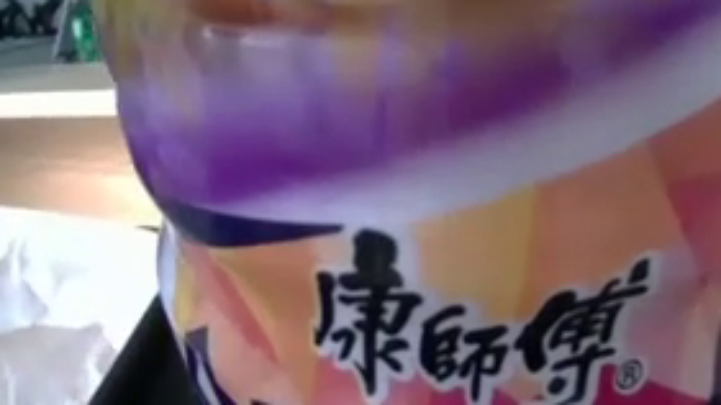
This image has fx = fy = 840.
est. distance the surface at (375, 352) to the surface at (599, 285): 18 mm
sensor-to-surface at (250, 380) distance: 74 mm
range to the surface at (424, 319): 64 mm
